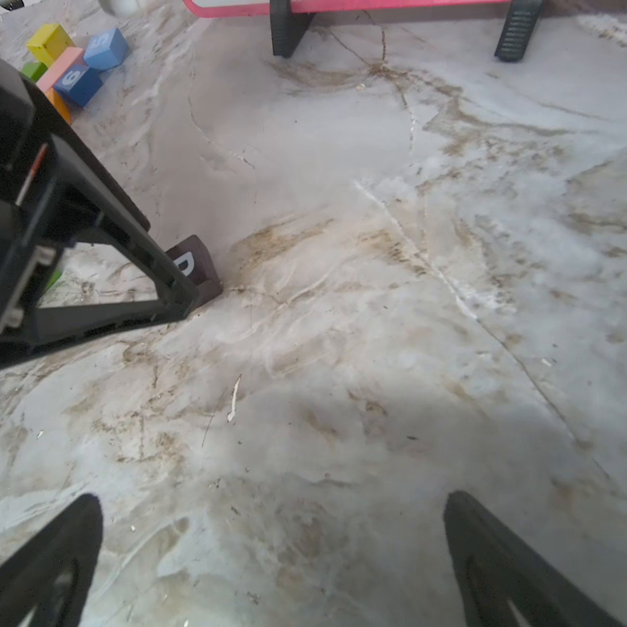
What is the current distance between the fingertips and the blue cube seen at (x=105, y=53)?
about 0.371 meters
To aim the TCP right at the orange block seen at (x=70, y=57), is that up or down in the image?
up
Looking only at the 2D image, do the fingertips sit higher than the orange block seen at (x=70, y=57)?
no
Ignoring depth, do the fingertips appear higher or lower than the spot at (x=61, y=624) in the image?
higher
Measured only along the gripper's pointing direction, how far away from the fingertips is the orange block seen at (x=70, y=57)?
about 0.324 meters
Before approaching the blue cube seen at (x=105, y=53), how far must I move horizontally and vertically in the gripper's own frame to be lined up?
left by 0.152 meters / up by 0.139 meters
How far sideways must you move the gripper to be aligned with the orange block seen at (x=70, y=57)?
left by 0.191 meters
